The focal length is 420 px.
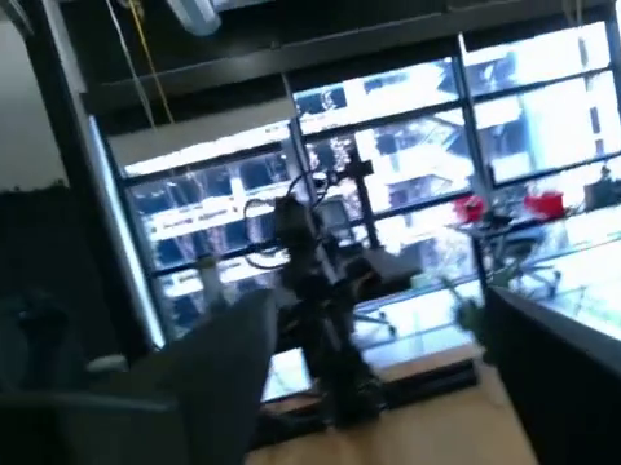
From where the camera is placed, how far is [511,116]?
3.242m

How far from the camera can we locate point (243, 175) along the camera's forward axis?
3494 mm

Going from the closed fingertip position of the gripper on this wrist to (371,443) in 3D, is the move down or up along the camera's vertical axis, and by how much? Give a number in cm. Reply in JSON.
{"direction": "down", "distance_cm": 35.9}

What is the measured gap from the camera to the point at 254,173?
3.482 meters

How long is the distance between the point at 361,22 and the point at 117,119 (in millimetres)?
2090

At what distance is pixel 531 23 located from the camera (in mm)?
3154

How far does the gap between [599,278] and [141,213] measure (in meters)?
3.798

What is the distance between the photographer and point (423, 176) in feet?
10.932

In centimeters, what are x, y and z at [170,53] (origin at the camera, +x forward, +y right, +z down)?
(338.1, -109.5, -140.7)

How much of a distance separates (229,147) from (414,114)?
150.7 cm

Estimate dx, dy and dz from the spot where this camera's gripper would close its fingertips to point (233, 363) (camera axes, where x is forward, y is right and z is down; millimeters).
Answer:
(-30, -33, 5)

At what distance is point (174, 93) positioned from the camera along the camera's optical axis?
3412mm

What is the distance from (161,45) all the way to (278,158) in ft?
4.135

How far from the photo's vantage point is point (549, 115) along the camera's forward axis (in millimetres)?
3219

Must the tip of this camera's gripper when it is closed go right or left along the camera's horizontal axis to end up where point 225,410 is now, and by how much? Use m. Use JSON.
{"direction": "left", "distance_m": 0.034}

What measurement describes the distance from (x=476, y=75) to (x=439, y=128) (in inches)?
20.13

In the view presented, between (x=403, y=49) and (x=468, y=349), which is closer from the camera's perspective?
(x=468, y=349)

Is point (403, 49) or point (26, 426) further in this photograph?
point (403, 49)

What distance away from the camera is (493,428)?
68.9cm

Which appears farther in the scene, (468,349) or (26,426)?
(468,349)

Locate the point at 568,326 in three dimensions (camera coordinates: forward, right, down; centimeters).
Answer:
(7.8, 5.0, 1.8)

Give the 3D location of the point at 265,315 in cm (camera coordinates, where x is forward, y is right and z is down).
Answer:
(9.5, -1.0, 1.9)

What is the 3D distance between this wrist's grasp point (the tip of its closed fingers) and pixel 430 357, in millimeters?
934

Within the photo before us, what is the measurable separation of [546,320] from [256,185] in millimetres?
3468

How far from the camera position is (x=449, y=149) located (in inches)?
129.73

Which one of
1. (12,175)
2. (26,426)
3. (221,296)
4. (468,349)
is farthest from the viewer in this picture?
(12,175)

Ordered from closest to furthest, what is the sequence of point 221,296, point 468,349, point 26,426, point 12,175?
point 26,426
point 468,349
point 221,296
point 12,175
